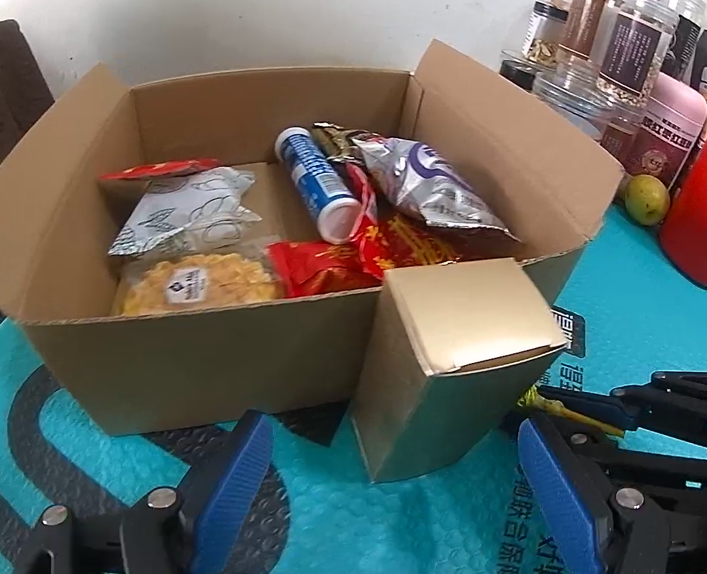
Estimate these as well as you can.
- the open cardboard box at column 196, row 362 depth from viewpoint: 13.2 centimetres
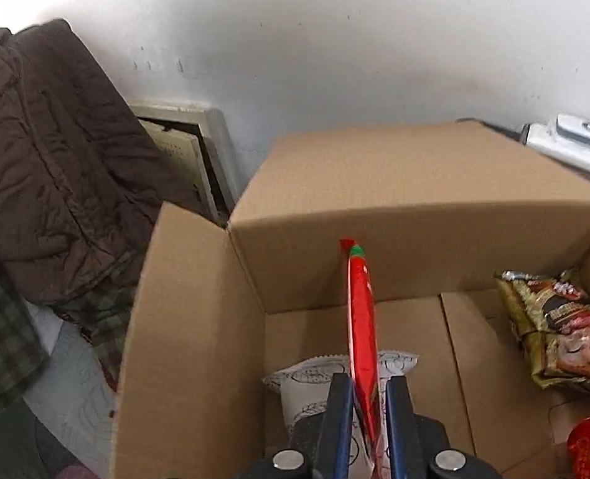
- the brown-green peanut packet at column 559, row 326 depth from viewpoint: 17.1 centimetres
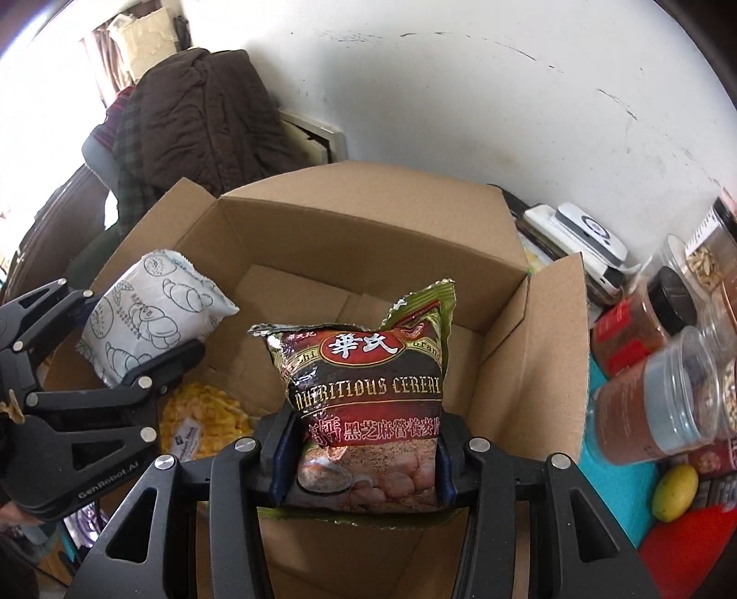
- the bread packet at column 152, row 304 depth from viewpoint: 11.6 centimetres
